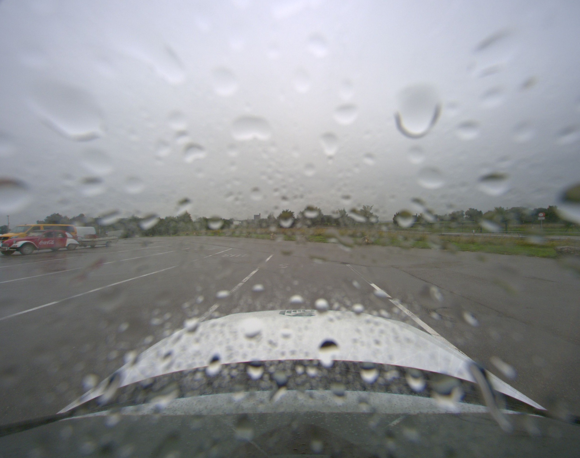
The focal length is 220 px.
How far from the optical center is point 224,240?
24763mm

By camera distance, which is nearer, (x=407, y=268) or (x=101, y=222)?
(x=407, y=268)

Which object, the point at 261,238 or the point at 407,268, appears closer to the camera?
the point at 407,268

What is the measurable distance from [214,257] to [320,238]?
36.1 ft

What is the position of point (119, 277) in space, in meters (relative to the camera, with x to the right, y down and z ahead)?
(-5.55, 1.57, 6.90)

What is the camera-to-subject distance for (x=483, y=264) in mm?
7693

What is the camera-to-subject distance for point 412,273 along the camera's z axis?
6.88m

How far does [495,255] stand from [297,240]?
14.3 meters

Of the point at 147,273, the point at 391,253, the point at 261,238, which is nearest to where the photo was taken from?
the point at 147,273

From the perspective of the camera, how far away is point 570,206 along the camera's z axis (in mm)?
60763

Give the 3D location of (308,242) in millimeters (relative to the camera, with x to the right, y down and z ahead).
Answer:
(1291, 1281, 19413)

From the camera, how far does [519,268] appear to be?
6841 millimetres

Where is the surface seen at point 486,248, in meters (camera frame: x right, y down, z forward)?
(9.98, 1.06, 11.26)

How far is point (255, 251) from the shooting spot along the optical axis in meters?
14.4

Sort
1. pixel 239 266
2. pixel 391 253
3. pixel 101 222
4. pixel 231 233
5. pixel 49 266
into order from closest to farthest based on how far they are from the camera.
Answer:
pixel 239 266, pixel 391 253, pixel 49 266, pixel 231 233, pixel 101 222

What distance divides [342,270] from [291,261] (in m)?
2.94

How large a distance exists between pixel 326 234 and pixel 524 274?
53.4 feet

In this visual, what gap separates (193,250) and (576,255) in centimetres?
1861

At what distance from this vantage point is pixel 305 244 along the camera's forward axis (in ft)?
56.4

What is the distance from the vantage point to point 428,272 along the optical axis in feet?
22.6

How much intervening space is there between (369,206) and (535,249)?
58.0 meters

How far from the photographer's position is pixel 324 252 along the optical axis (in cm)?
1256

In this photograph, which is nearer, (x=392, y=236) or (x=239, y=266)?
(x=239, y=266)
